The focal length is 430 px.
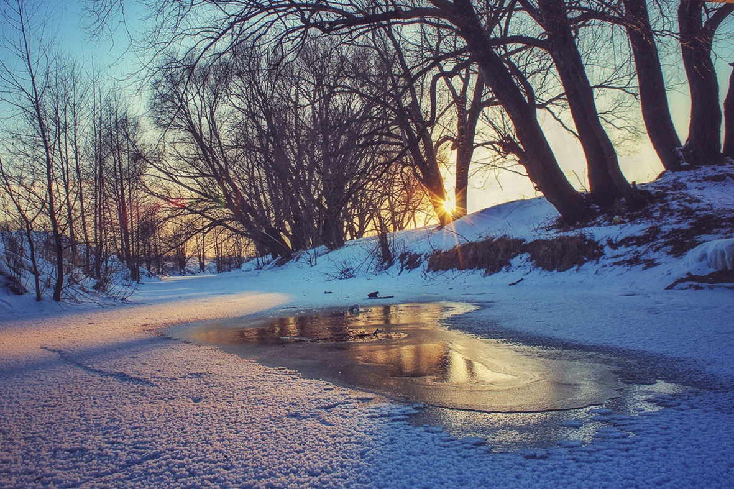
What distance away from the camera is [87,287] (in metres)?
7.14

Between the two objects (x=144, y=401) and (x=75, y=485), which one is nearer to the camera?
(x=75, y=485)

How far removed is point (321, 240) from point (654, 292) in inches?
595

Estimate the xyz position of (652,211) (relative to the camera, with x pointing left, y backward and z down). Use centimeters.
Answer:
(-402, -609, -46)

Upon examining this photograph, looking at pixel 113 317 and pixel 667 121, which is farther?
pixel 667 121

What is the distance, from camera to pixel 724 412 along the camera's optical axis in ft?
4.30

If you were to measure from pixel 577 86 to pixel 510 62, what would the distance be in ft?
3.84

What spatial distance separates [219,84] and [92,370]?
14.2 feet

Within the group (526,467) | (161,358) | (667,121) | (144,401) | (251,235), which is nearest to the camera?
(526,467)

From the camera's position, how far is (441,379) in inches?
70.4

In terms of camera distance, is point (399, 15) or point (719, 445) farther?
point (399, 15)

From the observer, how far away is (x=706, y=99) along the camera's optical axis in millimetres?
7574

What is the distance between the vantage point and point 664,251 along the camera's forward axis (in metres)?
5.00

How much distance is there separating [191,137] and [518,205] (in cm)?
1706

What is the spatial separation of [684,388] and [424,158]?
10.1 meters

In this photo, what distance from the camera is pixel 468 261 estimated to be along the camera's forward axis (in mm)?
7852

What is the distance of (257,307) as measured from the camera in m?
5.37

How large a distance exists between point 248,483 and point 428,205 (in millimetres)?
14888

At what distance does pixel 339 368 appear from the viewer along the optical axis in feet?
6.71

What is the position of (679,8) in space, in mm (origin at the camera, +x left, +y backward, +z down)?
(-5017, -6949, -3791)

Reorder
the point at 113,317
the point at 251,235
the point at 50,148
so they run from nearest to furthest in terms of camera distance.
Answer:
the point at 113,317, the point at 50,148, the point at 251,235

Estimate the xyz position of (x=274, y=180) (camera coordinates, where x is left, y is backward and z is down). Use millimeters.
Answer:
(4194, -19609, -2899)

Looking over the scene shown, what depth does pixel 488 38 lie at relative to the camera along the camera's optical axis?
596cm
